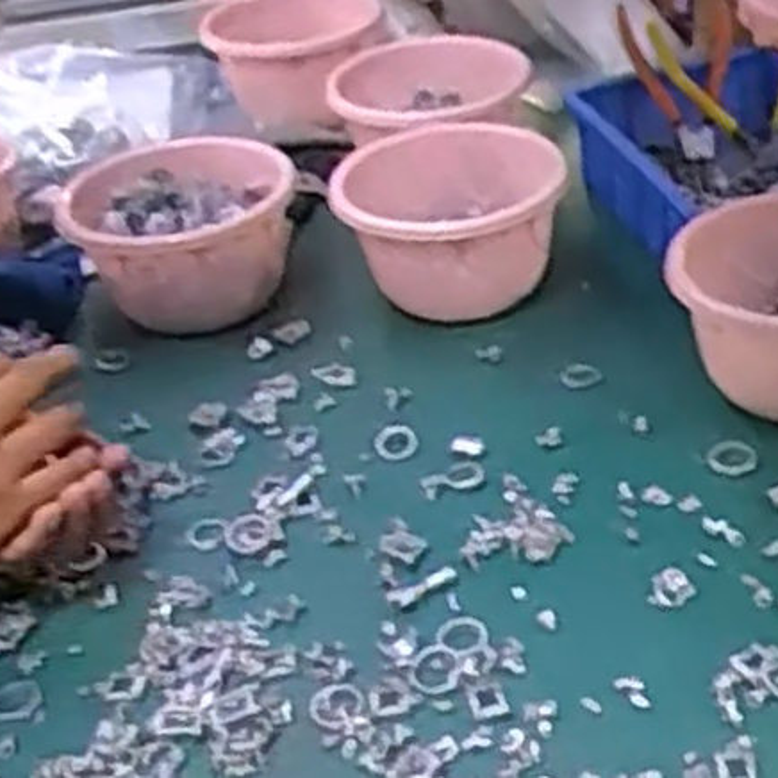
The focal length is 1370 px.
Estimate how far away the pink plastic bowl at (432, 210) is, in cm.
89.8
